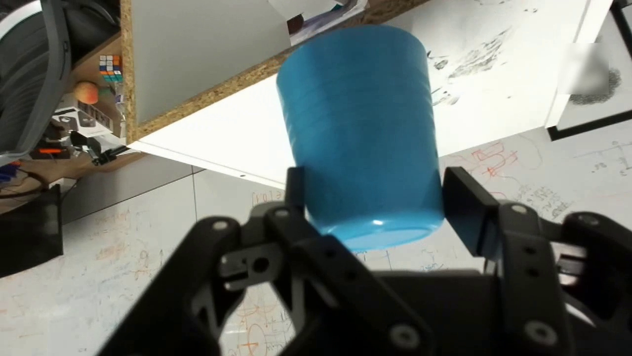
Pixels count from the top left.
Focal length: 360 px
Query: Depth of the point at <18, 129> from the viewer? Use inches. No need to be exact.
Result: 43 inches
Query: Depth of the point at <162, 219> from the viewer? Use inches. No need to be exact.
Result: 64 inches
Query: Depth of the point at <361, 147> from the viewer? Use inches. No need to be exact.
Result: 6 inches
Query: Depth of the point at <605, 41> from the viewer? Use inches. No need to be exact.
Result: 37 inches
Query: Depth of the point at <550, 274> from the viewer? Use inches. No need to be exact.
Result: 3 inches
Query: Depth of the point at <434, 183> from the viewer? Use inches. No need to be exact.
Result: 6 inches
